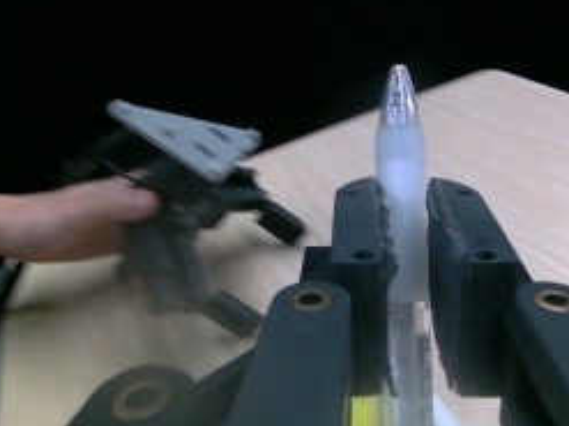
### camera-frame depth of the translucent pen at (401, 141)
The camera is 0.102 metres from the translucent pen at (401, 141).

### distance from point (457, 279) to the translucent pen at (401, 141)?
It comes to 0.037 metres.

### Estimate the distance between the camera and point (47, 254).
It's roughly 0.373 metres from the lens.

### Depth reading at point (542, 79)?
I'd estimate 1.139 metres.

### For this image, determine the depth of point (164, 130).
Approximately 0.314 metres.

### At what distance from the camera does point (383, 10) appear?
Looks like 0.922 metres.

